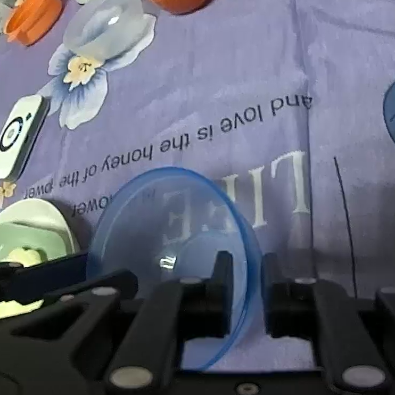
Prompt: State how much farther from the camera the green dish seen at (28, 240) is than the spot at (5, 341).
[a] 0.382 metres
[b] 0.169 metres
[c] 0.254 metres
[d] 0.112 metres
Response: [c]

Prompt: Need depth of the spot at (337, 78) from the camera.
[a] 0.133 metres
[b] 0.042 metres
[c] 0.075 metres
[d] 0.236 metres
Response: [d]

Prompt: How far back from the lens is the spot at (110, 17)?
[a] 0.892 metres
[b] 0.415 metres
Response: [b]

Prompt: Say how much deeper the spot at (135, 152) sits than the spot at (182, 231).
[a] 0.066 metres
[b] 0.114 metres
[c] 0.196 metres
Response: [b]

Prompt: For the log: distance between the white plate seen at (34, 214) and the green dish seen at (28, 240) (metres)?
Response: 0.023 metres

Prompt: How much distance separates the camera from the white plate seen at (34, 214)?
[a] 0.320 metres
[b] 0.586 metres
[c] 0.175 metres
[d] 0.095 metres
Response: [a]

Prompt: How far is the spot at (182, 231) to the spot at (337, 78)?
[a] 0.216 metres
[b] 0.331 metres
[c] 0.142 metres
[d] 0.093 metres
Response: [c]

